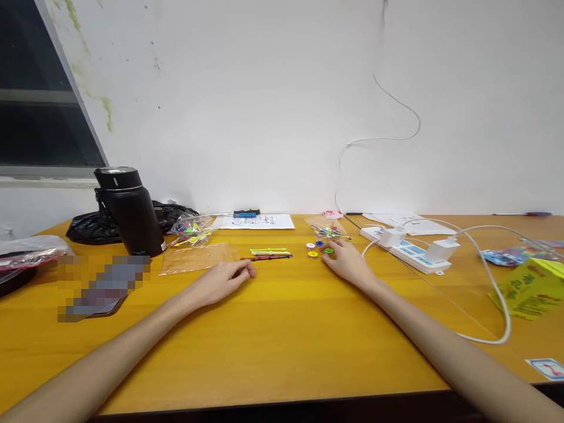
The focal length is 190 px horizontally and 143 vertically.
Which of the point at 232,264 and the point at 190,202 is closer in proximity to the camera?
the point at 232,264

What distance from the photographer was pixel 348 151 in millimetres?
652

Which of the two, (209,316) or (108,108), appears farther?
(108,108)

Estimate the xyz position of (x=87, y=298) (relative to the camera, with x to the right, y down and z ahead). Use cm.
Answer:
(-45.8, 27.4, 39.8)

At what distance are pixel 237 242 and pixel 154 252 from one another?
0.677ft

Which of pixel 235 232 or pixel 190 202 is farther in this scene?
pixel 190 202

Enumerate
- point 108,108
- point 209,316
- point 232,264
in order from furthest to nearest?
point 108,108, point 232,264, point 209,316

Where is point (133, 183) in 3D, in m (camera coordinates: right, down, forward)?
(-0.302, -0.076, 0.348)

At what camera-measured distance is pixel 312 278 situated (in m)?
0.409

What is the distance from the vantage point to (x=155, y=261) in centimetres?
40.7

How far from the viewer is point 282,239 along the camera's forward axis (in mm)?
558

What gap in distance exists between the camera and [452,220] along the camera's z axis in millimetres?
904

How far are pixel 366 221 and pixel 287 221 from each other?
1.022 ft

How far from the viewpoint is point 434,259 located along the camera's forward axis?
1.582ft

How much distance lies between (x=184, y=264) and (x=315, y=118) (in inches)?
25.69

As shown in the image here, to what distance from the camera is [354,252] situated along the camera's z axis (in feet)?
1.366

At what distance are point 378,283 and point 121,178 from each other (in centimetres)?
53.9

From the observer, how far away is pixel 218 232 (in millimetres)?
567

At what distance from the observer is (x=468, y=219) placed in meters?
0.911

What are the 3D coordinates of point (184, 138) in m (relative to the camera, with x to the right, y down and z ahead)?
(-0.315, -0.311, 0.563)

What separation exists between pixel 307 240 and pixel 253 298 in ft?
0.931

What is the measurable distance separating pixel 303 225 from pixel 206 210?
375 millimetres

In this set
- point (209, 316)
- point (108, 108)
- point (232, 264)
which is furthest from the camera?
point (108, 108)
